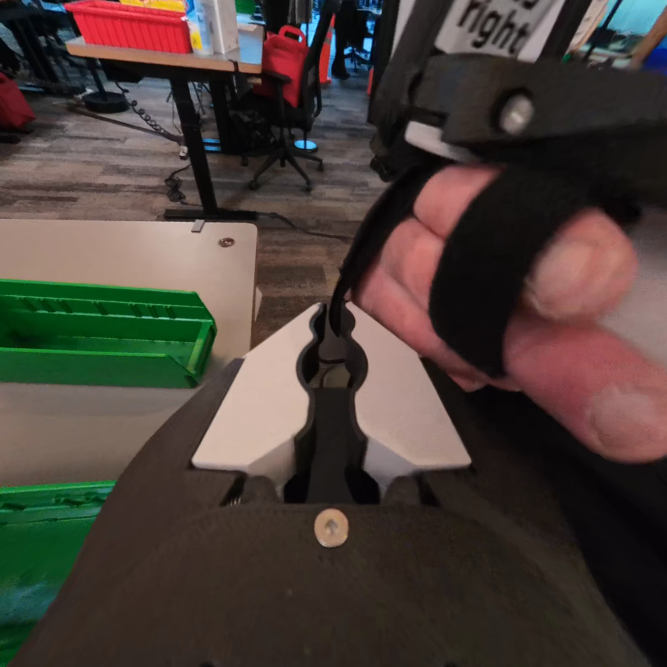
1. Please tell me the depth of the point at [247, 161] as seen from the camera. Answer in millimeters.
2385
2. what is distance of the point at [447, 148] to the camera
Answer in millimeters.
83
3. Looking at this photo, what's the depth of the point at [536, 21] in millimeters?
102
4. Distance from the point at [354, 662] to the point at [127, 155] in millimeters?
3117
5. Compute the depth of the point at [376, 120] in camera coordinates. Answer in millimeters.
133
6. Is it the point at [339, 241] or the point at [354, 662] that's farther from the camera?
point at [339, 241]
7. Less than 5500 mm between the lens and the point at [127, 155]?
Yes
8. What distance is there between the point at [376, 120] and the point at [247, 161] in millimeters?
2740
